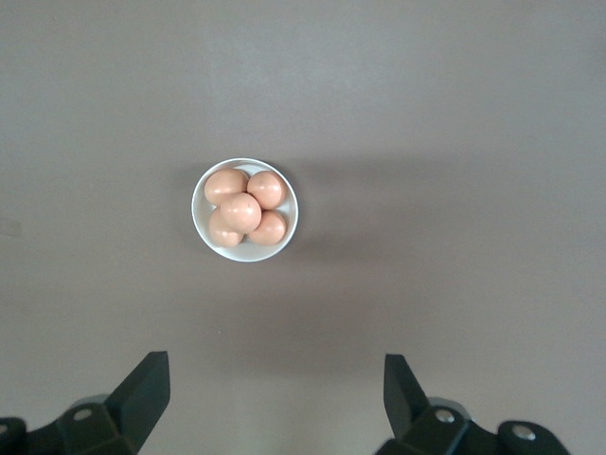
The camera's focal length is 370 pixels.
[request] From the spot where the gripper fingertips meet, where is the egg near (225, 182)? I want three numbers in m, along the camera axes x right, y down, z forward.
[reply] (-0.076, -0.110, 0.235)
